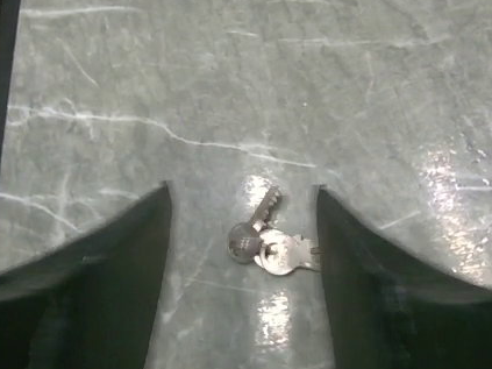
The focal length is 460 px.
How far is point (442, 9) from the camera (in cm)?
23.0
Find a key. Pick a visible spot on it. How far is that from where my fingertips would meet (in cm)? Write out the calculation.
Where the fingertips would meet: at (242, 199), depth ~ 14.9 cm
Key: at (285, 254), depth ~ 21.3 cm
Forward = object depth - fingertip depth = 21.3 - 14.9 = 6.4 cm
Right of the fingertips ~ 1.8 cm
Down from the fingertips ~ 3.4 cm
Total distance = sqrt(forward**2 + right**2 + down**2) = sqrt(6.4**2 + 1.8**2 + 3.4**2) = 7.5 cm
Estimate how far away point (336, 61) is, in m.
0.240
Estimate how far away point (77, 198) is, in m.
0.265
